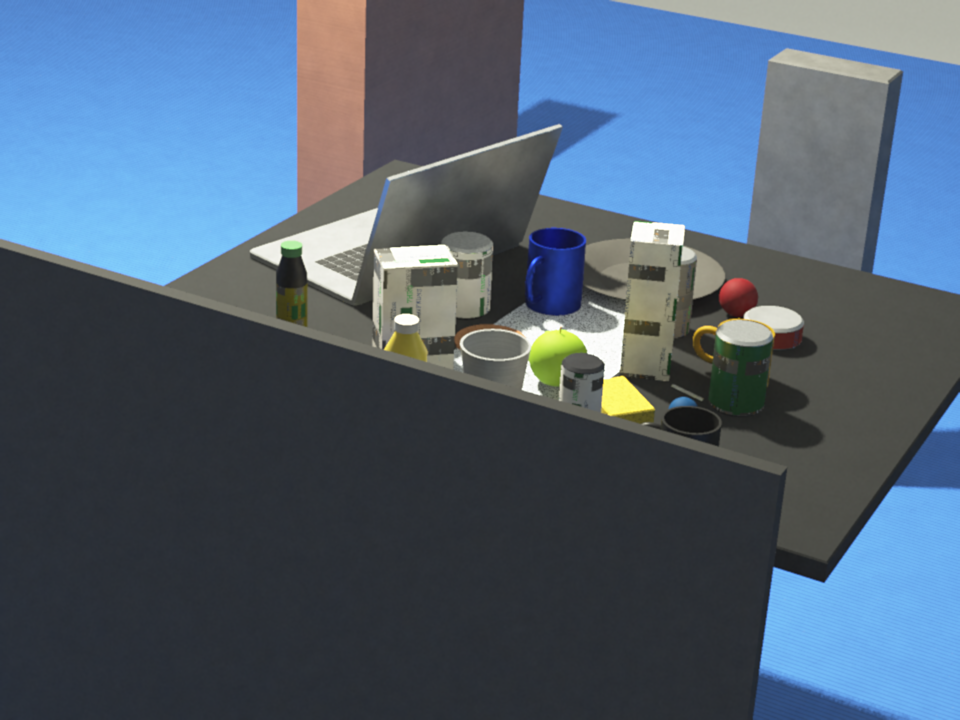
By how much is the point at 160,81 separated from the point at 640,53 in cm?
174.5

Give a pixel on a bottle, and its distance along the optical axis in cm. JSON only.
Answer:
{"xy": [291, 284], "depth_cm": 248.5}

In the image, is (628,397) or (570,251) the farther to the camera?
(570,251)

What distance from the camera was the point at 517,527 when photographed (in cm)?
193.6

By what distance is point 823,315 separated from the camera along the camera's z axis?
2.686m

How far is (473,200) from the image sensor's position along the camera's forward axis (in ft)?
8.810

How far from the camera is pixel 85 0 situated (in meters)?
6.897

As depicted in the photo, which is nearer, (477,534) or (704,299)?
(477,534)

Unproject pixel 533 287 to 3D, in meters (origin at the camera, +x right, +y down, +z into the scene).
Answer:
(0.078, -0.105, 2.639)

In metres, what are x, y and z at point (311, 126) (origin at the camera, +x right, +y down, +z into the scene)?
(-0.425, -0.588, 4.570)

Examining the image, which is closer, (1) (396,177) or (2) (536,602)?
(2) (536,602)

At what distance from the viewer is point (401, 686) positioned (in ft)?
6.923

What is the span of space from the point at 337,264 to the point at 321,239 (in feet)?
0.335

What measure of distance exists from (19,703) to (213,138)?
3320 millimetres

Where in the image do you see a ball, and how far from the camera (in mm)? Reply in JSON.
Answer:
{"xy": [738, 297], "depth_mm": 2632}

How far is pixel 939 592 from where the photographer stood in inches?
137.24

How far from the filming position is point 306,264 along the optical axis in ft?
8.989

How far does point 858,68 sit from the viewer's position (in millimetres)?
3519

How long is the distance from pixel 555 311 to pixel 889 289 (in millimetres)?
539
